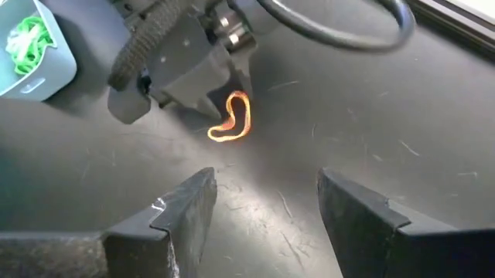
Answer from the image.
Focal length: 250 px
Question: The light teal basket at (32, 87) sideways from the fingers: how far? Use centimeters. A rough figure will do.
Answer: 29 left

